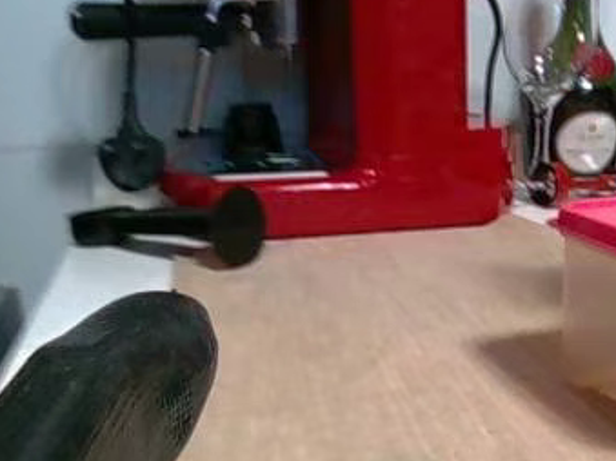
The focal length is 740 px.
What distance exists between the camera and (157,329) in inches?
3.47

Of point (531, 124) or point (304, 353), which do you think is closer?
point (304, 353)

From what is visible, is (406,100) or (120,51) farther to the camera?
(120,51)

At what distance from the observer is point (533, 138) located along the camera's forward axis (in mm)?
632

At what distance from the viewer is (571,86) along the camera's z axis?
0.613 metres

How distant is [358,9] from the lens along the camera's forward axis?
1.608 feet

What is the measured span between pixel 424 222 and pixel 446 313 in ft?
0.545

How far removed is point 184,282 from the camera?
0.409 metres

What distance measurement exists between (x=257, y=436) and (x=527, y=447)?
8.6cm

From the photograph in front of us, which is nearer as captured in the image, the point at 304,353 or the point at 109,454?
the point at 109,454

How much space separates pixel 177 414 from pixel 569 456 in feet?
0.539

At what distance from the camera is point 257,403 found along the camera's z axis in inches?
10.29

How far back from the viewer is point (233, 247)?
429 mm

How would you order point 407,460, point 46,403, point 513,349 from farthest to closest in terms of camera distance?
point 513,349
point 407,460
point 46,403

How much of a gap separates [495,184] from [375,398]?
28.6 cm

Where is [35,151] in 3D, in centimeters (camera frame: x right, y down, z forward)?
(-22.9, -6.6, 65.1)

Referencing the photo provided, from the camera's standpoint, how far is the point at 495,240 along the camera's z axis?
475 mm

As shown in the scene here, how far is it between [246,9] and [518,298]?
0.962ft

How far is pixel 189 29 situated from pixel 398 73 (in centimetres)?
15.2

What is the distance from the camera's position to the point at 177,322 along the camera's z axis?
93 millimetres

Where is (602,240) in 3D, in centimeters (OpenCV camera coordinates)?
(9.4, 0.3, 22.8)

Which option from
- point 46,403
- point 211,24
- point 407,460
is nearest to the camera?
point 46,403

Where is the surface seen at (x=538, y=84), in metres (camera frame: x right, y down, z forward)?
(0.197, -0.124, 0.619)
